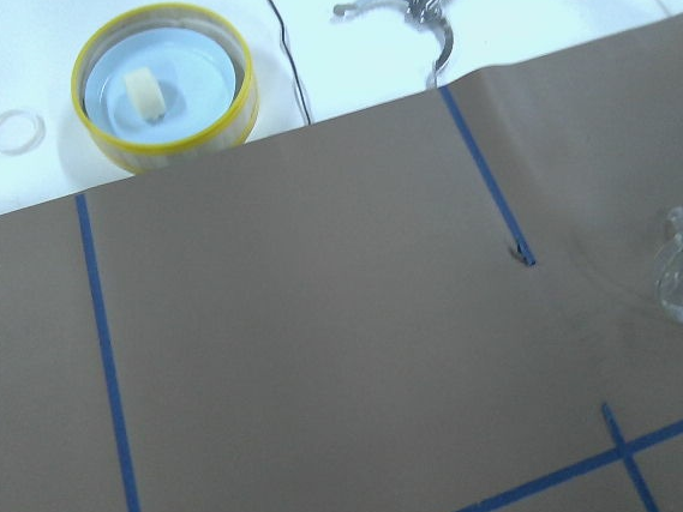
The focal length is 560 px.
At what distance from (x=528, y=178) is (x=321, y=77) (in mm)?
266

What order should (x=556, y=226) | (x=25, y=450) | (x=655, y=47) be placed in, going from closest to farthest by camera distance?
(x=25, y=450)
(x=556, y=226)
(x=655, y=47)

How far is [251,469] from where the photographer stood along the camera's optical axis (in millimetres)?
449

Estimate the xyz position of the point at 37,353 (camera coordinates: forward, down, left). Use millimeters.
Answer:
(478, 84, 262)

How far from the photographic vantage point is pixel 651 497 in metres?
0.439

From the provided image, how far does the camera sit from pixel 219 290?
1.650 ft

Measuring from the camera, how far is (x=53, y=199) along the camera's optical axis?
1.759 feet

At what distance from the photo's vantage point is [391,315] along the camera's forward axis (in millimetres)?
497

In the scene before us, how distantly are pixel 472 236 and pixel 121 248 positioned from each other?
327 mm

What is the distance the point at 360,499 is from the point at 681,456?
0.261 m

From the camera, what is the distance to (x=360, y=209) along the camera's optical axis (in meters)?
0.536

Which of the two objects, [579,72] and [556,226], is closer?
[556,226]

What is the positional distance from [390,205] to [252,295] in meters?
0.157

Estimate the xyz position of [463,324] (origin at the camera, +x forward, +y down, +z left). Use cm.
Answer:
(49.2, 6.0, -10.8)

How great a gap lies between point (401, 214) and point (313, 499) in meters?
0.263

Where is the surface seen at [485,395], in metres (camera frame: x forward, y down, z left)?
(0.470, 0.117, -0.121)

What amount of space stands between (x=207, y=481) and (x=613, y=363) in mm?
352

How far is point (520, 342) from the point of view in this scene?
1.592 ft

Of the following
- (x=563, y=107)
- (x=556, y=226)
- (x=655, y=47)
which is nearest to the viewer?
(x=556, y=226)

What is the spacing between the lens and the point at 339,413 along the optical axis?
467 millimetres

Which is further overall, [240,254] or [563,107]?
[563,107]

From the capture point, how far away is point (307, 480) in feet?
1.469

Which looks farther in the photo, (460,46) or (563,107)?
(460,46)
